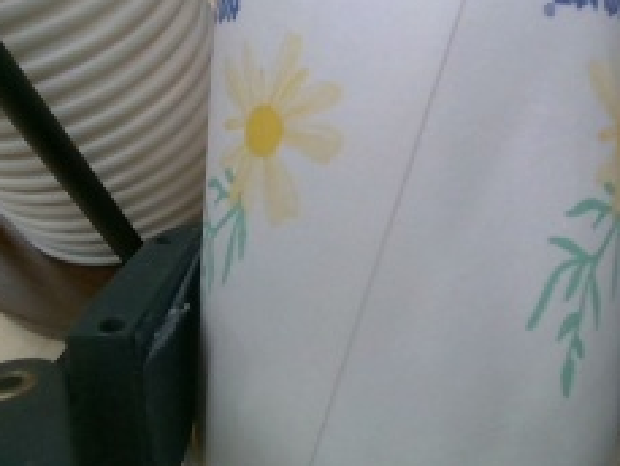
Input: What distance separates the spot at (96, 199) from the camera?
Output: roughly 5 inches
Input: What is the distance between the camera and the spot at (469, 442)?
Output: roughly 2 inches
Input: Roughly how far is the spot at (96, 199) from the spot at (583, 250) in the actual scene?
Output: roughly 4 inches
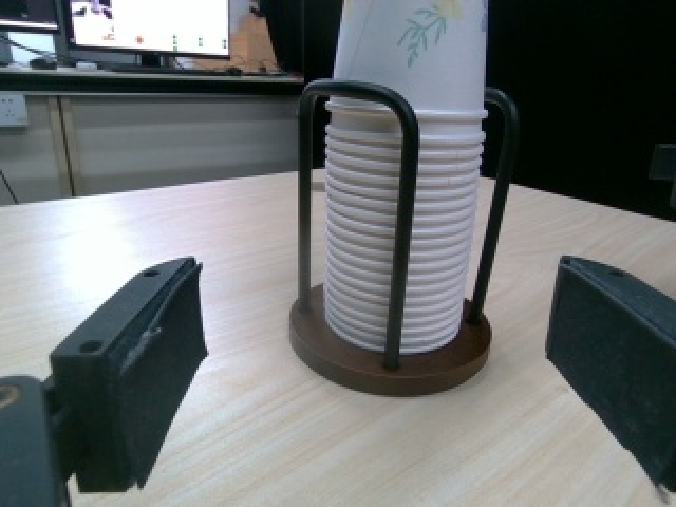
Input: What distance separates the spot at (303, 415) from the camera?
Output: roughly 8 inches
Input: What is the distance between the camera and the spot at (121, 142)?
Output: roughly 58 inches
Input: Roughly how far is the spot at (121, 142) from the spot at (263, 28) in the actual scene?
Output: roughly 41 inches
